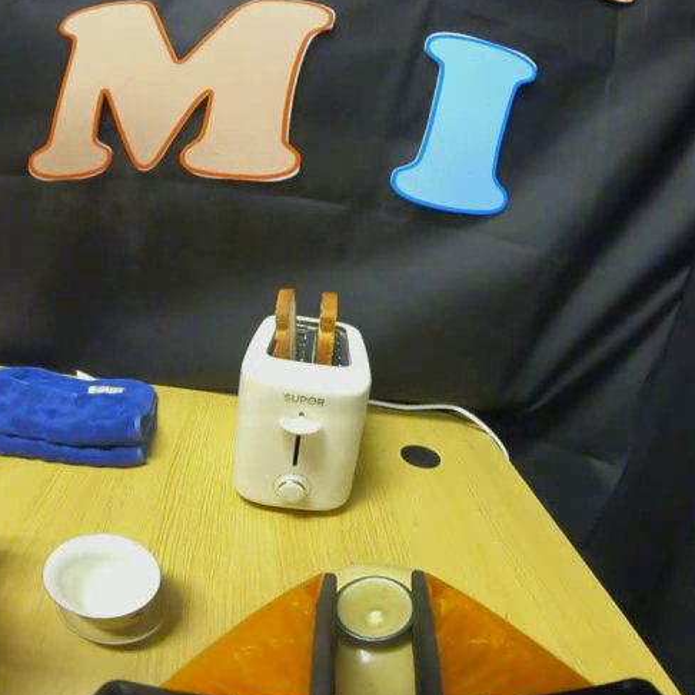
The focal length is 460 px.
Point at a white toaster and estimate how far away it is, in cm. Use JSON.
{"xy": [302, 402], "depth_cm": 40.4}
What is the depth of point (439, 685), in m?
0.079
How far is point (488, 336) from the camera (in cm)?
65.1
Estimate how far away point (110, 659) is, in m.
0.235
